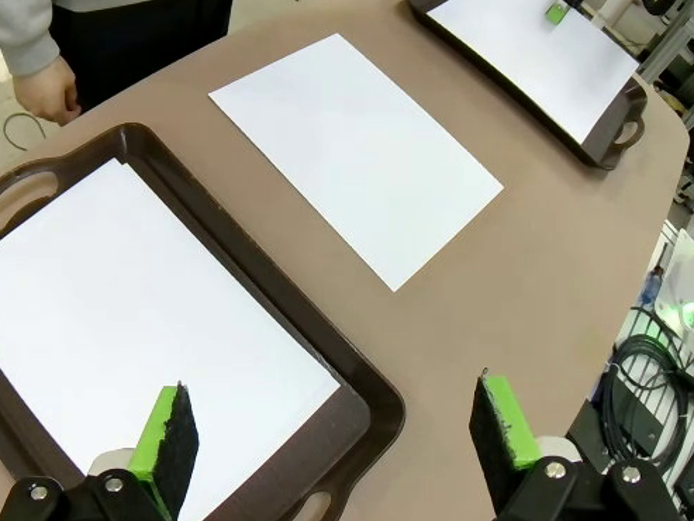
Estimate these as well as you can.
Q: 2000mm: is the spot at pixel [7, 130] farther than that from the camera? True or false?
A: False.
Q: Work out how far the spot at pixel [452, 363] is from the camera's viewpoint.
A: 479mm.
Q: What's the distance from my viewpoint to the spot at pixel [446, 104]?
A: 623mm.
Q: For the log: distance between the spot at pixel [7, 130] and the spot at pixel [452, 363]?
A: 1558mm.
